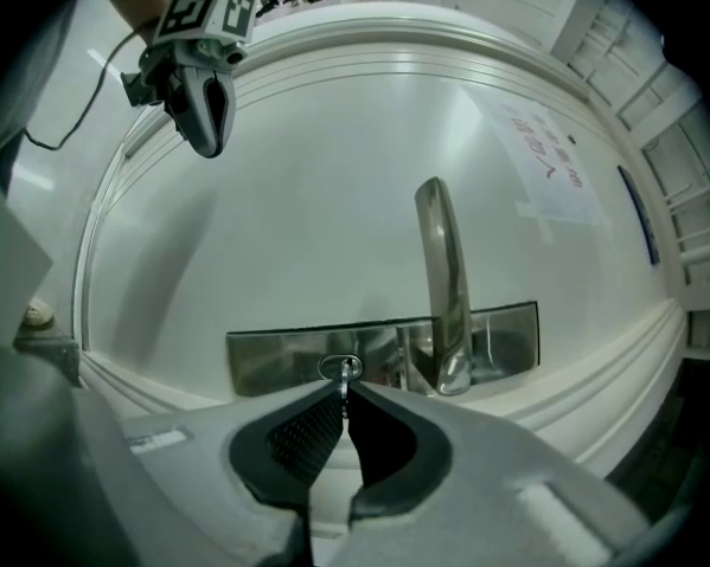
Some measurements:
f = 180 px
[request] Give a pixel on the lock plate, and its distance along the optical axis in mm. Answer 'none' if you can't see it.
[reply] (277, 360), 152mm
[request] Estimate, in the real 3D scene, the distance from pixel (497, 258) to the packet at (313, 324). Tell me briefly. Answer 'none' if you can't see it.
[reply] none
